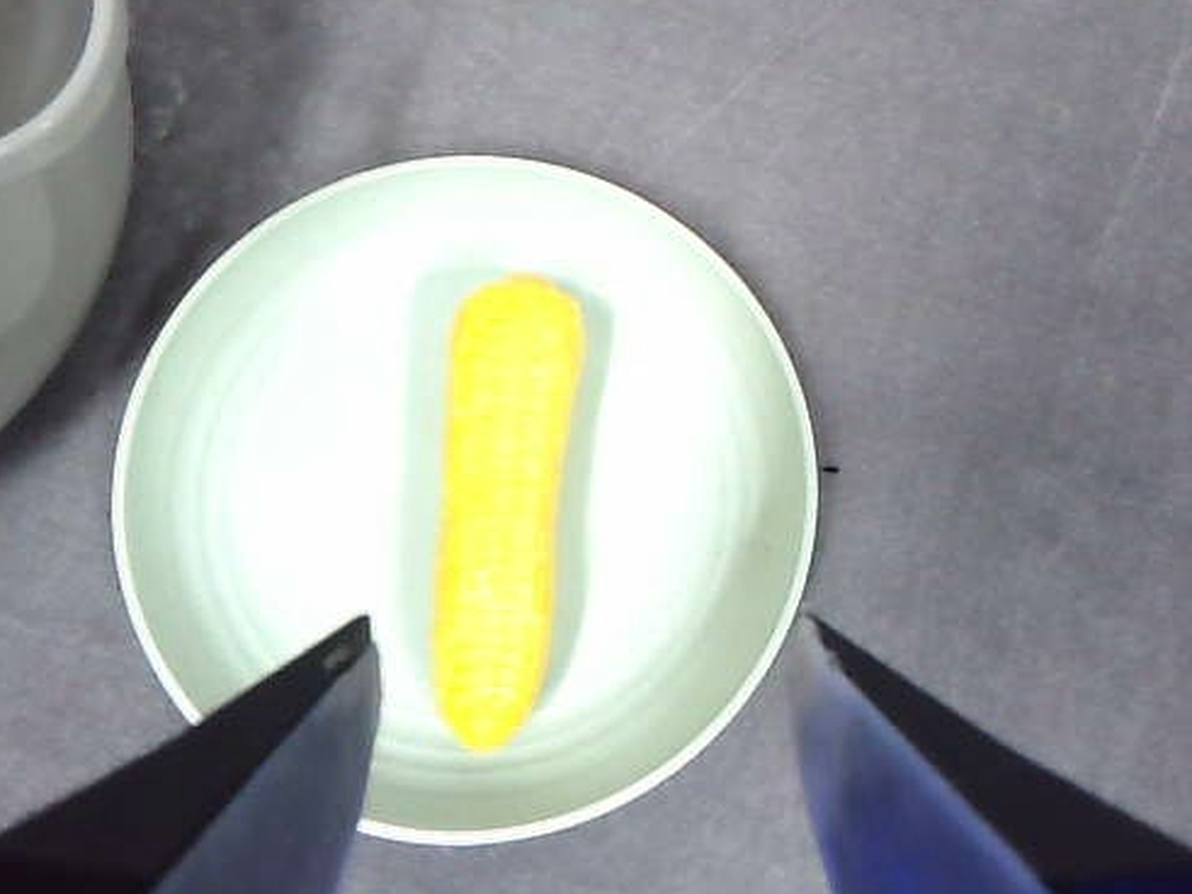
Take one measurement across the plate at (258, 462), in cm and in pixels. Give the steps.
Physical size ≈ 20.1 cm
Edge pixels: (178, 308), (761, 676)
Size in the image = √((761 − 178)² + (676 − 308)²) = 689 px
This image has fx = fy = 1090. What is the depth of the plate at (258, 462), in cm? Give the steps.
Distance from the camera = focal length × physical size ÷ size in the image = 1090 × 20.1 ÷ 689 = 31.8 cm
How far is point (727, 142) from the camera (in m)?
0.375
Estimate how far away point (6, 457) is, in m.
0.340
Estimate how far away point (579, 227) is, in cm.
34.7
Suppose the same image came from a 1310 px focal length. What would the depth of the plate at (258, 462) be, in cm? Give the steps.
Distance from the camera = focal length × physical size ÷ size in the image = 1310 × 20.1 ÷ 689 = 38.2 cm
